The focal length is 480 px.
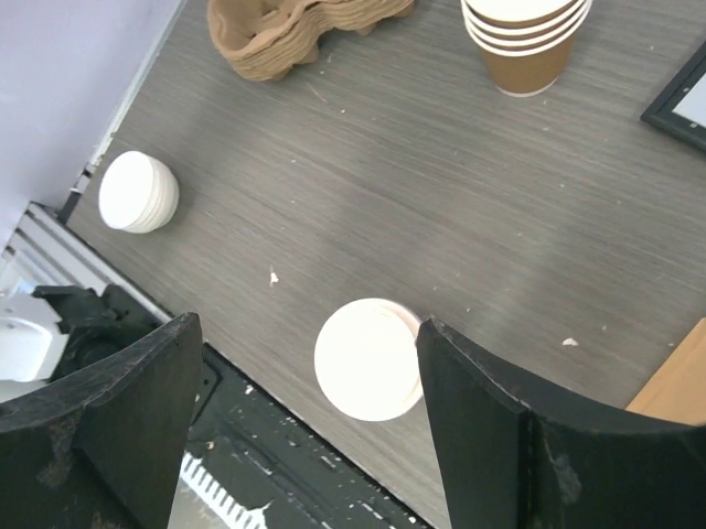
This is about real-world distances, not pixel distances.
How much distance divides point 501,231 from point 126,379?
1.257 feet

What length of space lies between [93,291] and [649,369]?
1.863 feet

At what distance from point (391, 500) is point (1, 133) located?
62.8 cm

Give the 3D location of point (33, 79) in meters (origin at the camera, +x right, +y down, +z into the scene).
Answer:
(-0.404, -0.234, 0.573)

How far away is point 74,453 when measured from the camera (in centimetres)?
6.8

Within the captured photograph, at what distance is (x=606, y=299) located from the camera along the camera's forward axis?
0.392m

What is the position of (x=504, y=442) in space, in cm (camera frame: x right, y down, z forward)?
(2.6, 3.1, 8.4)

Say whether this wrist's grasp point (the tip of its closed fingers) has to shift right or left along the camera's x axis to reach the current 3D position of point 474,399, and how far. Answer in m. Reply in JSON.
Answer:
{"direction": "right", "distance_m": 0.039}

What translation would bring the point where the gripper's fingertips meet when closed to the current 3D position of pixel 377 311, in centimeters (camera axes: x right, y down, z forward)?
(3.1, 1.4, 19.7)

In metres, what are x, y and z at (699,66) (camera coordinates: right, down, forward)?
(0.263, -0.150, 0.381)

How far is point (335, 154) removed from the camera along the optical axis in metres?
0.495

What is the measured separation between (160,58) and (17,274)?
1.180 ft

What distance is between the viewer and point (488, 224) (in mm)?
433

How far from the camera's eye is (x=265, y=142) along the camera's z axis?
528 millimetres

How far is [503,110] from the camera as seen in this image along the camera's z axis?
1.459 feet

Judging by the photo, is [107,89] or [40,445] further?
[107,89]

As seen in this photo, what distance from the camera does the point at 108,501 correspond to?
0.263 ft

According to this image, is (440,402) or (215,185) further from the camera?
(215,185)

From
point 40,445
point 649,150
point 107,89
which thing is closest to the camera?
point 40,445

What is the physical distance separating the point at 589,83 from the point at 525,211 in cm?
12.2

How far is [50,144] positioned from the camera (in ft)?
2.065

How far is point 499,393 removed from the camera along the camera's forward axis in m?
0.088

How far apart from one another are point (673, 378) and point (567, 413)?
303 mm

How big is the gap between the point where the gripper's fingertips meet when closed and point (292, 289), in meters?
0.341

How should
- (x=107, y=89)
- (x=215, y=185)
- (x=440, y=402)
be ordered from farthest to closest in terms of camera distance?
(x=107, y=89), (x=215, y=185), (x=440, y=402)

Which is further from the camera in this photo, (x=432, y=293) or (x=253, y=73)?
(x=253, y=73)

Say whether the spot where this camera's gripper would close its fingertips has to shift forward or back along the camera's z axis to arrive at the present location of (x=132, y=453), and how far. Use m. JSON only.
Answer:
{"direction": "back", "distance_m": 0.058}
